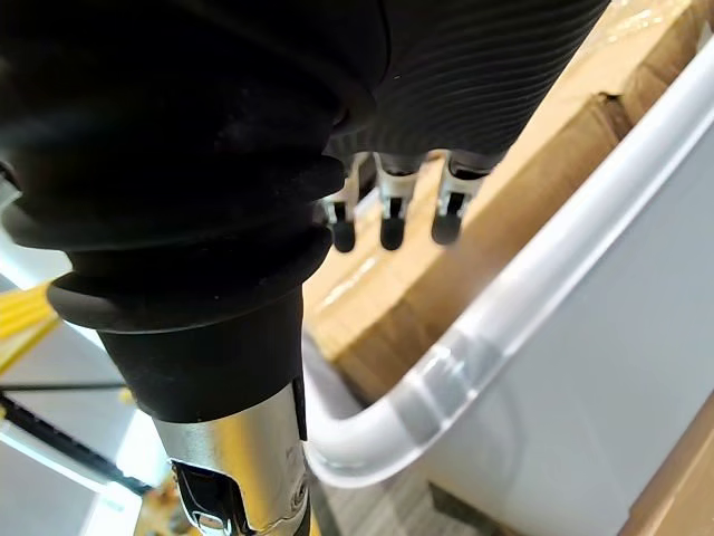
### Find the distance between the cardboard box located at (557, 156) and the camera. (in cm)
21.8 cm

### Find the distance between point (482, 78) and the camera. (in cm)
6.8 cm

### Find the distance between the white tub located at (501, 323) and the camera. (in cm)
17.0 cm

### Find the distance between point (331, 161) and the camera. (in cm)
6.1 cm

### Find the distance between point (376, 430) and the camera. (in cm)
16.5 cm

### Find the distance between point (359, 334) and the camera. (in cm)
20.3 cm

